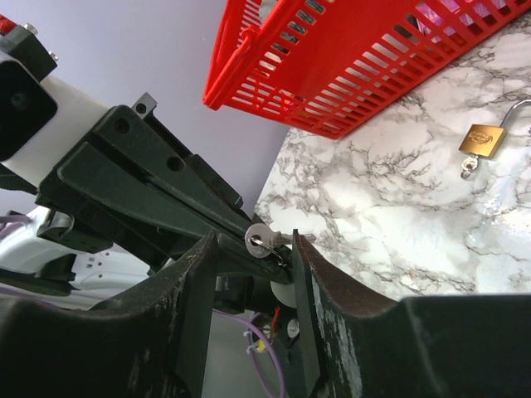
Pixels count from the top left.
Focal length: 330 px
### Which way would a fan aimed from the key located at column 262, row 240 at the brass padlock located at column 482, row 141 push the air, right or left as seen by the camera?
Right.

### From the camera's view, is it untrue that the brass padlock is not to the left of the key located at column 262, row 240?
No.

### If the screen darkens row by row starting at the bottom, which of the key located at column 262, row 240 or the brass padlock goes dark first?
The key.

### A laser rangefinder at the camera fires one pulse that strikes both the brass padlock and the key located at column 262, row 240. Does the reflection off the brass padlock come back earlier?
No.

